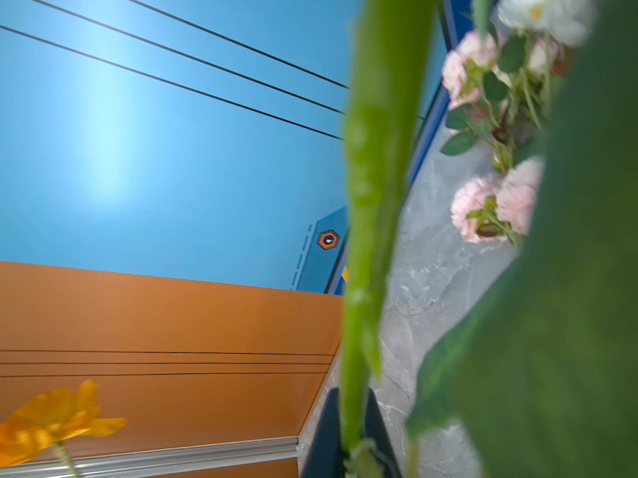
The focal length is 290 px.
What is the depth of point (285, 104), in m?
0.437
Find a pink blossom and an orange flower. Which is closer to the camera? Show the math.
Pink blossom: pixel (521, 184), depth ~ 23.1 cm
Orange flower: pixel (58, 416), depth ~ 19.7 cm
Compare the depths: 19.7 < 23.1
Answer: orange flower
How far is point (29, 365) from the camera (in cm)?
56.5
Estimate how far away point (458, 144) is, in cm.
33.4
